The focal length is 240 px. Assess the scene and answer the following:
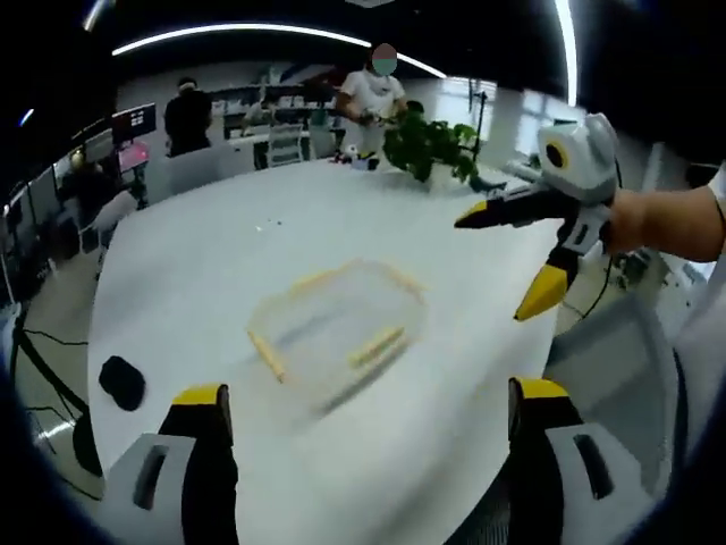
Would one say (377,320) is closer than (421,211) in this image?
Yes

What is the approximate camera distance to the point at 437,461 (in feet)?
0.57

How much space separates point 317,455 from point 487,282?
0.39 metres

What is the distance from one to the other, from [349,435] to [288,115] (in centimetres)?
556.3

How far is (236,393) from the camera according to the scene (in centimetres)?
21.2

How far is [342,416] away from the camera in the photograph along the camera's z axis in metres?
0.21

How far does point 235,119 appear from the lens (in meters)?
3.55

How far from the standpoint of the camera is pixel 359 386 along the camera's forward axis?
241 millimetres

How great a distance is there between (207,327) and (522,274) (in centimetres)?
59.0

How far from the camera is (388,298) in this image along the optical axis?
358mm

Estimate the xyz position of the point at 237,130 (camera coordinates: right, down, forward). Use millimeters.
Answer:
(-2676, -2920, 3711)

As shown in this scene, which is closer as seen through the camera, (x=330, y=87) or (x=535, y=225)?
(x=535, y=225)

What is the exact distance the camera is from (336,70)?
411.2cm

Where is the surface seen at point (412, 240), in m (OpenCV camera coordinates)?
(0.093, -0.072, 0.510)

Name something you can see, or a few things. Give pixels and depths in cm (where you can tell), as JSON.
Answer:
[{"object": "yellow latches", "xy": [376, 345]}, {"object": "clear container", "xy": [334, 329]}, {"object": "white worktop", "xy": [226, 250], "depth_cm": 42.3}]

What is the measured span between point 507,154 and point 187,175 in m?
5.42

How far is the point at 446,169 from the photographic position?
738 millimetres

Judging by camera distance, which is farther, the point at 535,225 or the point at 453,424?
the point at 535,225
